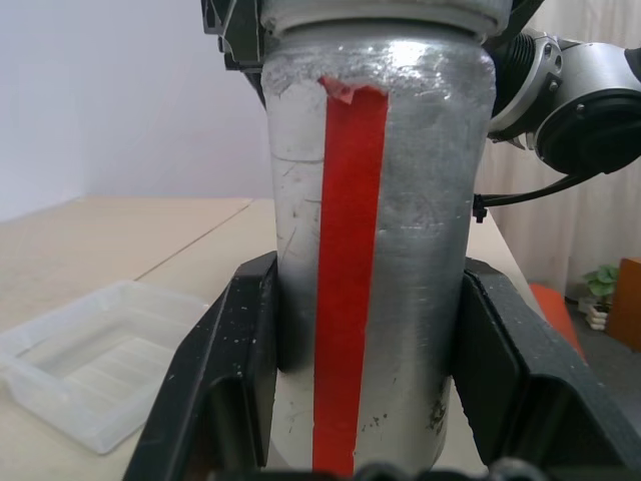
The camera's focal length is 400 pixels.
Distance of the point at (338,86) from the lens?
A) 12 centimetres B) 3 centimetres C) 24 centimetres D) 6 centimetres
D
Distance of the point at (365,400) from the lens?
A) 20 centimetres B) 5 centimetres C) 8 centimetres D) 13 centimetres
C
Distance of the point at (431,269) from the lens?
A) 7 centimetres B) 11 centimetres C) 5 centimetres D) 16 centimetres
A
